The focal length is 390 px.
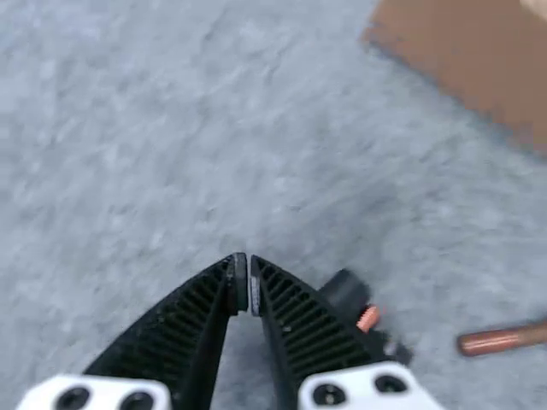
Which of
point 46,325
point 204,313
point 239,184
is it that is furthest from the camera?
point 239,184

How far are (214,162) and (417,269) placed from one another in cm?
10.4

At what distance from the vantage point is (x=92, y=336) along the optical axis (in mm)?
144

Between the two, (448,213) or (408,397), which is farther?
(448,213)

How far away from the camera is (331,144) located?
18.7cm

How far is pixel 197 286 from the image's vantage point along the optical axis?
11.2 cm

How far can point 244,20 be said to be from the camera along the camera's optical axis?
19.7 centimetres

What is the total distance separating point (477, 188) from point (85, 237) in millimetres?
182

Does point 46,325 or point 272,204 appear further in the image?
point 272,204

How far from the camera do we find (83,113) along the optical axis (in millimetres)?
165

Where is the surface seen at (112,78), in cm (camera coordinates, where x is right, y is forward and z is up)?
(-6.7, 17.3, 5.4)

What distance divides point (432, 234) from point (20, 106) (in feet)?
0.619

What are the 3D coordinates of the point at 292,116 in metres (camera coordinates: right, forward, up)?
(0.014, 0.188, 0.041)

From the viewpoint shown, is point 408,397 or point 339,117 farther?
point 339,117

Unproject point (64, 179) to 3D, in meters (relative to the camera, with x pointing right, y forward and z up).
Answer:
(-0.080, 0.157, 0.009)

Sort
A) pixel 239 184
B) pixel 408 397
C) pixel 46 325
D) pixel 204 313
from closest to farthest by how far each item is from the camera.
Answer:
pixel 408 397, pixel 204 313, pixel 46 325, pixel 239 184

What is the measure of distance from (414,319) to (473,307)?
0.030 m

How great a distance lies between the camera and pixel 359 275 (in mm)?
172

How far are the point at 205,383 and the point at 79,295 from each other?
7.7 cm

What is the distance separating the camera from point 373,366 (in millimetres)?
79

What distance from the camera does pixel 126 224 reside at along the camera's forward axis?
0.158 metres

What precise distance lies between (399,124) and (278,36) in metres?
0.076

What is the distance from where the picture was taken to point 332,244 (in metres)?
0.174
